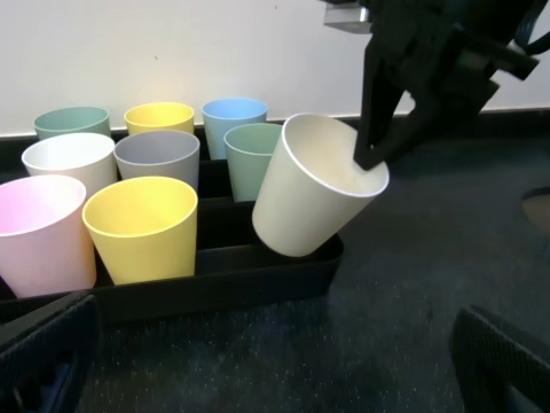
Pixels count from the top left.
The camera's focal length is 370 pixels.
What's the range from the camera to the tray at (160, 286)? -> I'd estimate 25.6 centimeters.
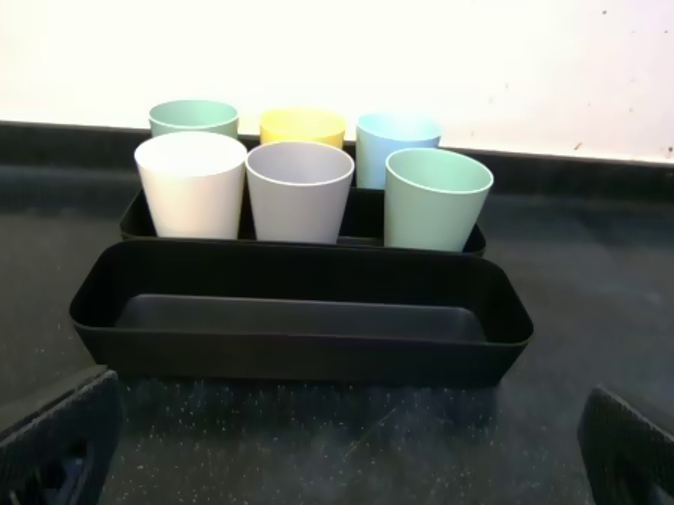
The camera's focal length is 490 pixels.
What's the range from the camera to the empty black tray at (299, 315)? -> I'd estimate 33.5 centimeters.
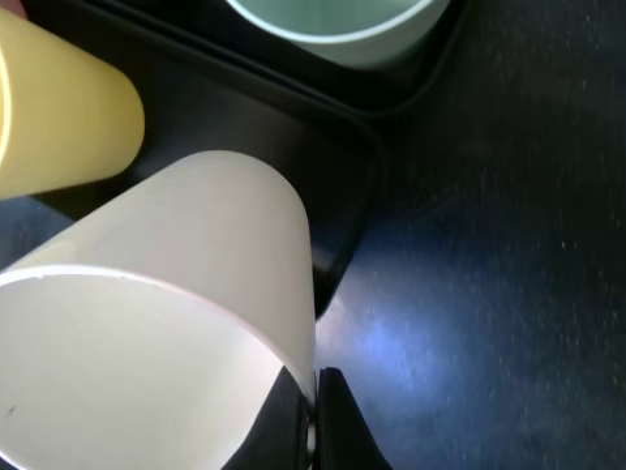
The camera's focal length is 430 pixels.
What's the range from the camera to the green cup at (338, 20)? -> I'd estimate 17.8 centimeters.
